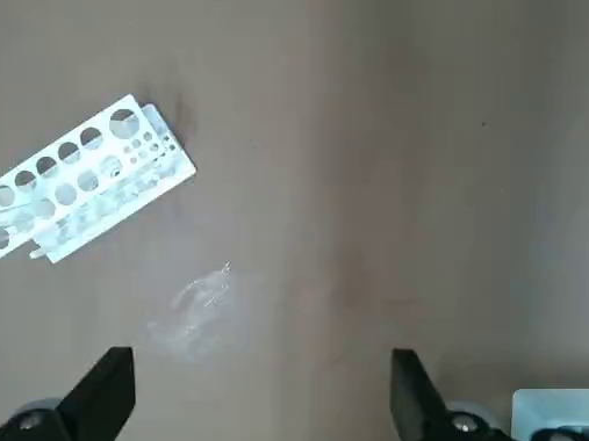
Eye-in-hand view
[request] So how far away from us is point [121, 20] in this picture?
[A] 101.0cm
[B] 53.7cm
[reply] B
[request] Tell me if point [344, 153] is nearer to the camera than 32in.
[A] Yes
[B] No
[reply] A
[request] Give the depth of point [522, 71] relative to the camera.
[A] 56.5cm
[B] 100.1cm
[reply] A
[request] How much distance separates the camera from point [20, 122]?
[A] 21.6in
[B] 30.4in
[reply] A
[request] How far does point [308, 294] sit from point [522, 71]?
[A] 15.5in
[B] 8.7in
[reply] A
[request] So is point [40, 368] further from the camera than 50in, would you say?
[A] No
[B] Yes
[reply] A
